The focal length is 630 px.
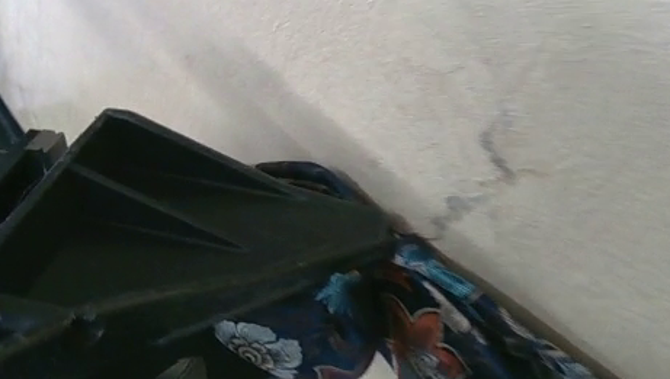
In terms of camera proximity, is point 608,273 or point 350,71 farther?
point 350,71

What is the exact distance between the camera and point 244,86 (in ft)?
0.697

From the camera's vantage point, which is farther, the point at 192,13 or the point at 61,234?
the point at 192,13

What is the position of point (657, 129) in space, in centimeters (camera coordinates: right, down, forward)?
(5.6, -1.0, 11.2)

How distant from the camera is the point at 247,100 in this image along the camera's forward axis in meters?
0.214

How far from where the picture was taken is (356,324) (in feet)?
0.560

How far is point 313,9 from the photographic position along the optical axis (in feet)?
0.566

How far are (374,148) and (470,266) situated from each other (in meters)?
0.040

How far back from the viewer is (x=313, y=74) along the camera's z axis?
0.597 ft

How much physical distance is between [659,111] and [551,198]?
0.097 feet

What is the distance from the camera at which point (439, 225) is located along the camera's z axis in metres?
0.162

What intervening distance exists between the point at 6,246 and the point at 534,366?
4.74 inches

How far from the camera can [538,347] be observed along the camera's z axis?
146mm

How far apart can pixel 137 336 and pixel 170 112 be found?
0.148m

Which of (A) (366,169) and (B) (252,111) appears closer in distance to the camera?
(A) (366,169)

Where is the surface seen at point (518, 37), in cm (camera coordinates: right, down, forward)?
(3.6, -3.0, 12.7)

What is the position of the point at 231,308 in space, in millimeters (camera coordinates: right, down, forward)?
(-24, 28, 146)

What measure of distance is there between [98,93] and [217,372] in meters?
0.208

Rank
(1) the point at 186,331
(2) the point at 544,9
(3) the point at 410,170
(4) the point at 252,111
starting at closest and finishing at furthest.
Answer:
(2) the point at 544,9 → (1) the point at 186,331 → (3) the point at 410,170 → (4) the point at 252,111

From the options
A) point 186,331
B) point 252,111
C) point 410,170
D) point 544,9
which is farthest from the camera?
point 252,111

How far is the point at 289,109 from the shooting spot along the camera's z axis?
0.644 feet

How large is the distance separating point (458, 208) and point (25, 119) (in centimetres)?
42.1

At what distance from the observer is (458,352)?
160 millimetres
